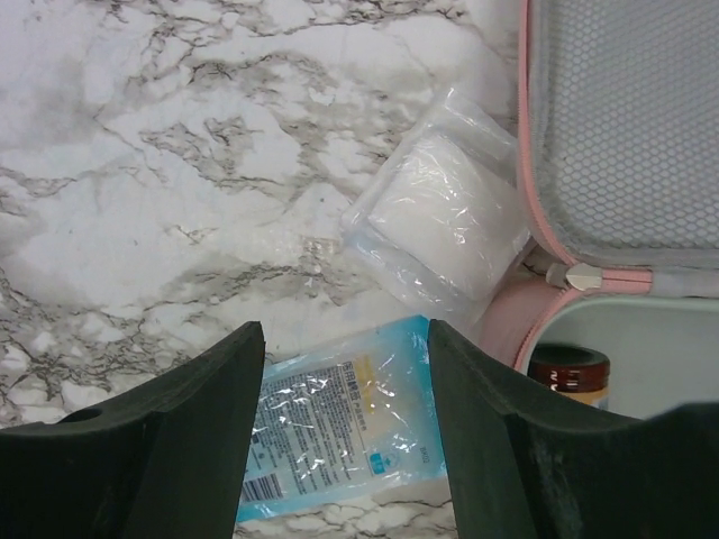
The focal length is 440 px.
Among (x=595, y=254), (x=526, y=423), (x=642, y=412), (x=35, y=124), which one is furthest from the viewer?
(x=35, y=124)

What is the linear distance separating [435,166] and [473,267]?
57 mm

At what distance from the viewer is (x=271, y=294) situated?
0.264 meters

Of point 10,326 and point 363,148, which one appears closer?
point 363,148

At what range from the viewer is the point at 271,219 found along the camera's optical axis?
0.859ft

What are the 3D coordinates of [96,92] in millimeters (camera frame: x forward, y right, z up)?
(267, -163, 110)

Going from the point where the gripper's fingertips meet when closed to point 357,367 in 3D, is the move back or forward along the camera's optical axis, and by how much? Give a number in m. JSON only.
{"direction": "forward", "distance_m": 0.102}

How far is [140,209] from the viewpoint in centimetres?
26.9

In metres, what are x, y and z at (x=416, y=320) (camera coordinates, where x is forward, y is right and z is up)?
(0.254, 0.031, -0.028)

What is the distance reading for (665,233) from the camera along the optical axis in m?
0.167

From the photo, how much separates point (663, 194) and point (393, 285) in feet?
0.446

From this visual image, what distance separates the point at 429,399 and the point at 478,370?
16.3cm

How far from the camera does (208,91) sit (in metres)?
0.261

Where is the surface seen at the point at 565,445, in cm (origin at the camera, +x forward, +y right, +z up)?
(4.7, 2.2, -1.8)

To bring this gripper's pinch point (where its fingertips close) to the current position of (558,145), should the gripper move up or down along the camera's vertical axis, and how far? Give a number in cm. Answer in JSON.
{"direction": "up", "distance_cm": 7.3}

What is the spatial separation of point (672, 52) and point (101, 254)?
322mm

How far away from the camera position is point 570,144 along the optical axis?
0.184 m

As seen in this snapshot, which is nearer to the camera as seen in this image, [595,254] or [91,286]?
[595,254]

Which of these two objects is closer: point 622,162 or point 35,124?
point 622,162

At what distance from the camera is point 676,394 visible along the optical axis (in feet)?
0.805

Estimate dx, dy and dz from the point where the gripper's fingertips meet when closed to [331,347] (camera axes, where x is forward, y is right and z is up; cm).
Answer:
(11.3, -1.2, -2.5)

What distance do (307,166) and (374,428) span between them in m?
0.156

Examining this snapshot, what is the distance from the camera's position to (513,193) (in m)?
0.235

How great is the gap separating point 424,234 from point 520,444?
18.3 centimetres

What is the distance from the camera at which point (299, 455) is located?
0.254 meters

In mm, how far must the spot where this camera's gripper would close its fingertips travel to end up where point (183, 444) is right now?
74

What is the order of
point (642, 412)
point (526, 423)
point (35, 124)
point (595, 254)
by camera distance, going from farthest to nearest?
point (35, 124) → point (642, 412) → point (595, 254) → point (526, 423)
